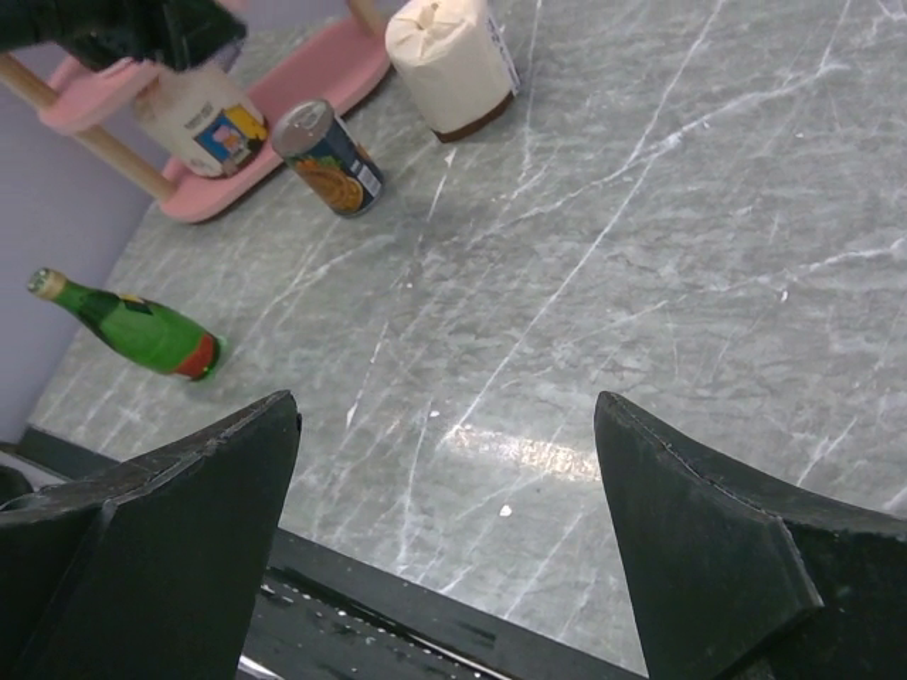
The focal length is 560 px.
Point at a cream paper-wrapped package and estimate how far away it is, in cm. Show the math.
Position in the image: (448, 53)
Edge pixels: (405, 83), (501, 38)
Size in pixels = √((501 − 405)² + (83 − 38)²) = 106 px
True size ≈ 10.7 cm
Distance from the camera = focal length × true size / size in pixels = 560 × 10.7 / 106 = 56.5 cm
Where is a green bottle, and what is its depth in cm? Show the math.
Position in the image: (139, 329)
Edge pixels: (110, 347), (135, 297)
Size in pixels = √((135 − 110)² + (347 − 297)²) = 56 px
True size ≈ 5.4 cm
Distance from the camera = focal length × true size / size in pixels = 560 × 5.4 / 56 = 54.0 cm
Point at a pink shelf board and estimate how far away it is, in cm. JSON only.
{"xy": [337, 67], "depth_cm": 74.0}
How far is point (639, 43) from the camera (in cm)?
57.9
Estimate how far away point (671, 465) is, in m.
0.093
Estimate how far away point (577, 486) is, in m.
0.413
